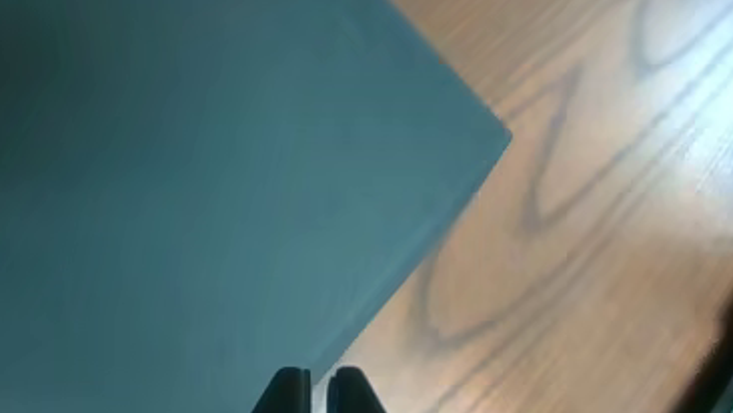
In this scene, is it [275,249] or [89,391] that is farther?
[275,249]

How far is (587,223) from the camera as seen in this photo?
0.41 meters

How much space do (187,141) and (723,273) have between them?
38.7cm

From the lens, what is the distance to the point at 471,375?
0.36m

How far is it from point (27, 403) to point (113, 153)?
8.1cm

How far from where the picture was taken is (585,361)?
15.70 inches

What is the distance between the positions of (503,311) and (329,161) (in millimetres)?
179

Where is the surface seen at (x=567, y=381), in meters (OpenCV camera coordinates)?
(0.115, 0.101, 0.392)

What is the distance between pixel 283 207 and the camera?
23.2 centimetres

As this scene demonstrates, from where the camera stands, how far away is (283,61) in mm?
236

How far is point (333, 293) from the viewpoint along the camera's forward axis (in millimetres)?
237

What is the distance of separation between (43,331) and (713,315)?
16.32 inches

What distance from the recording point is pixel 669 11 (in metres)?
0.45

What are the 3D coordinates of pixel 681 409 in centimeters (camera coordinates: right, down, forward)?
(19.6, 12.7, 42.9)

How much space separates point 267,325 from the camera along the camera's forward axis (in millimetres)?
226

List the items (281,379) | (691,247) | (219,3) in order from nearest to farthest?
(281,379)
(219,3)
(691,247)

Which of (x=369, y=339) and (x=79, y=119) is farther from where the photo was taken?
(x=369, y=339)

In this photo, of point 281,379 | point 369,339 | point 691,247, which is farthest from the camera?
point 691,247

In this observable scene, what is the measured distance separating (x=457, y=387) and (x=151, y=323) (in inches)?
7.91

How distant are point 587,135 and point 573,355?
0.437ft

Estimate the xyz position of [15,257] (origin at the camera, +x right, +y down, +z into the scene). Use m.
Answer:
(-0.108, 0.016, 0.192)

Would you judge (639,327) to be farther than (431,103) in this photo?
Yes

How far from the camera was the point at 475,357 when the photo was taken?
1.203 feet
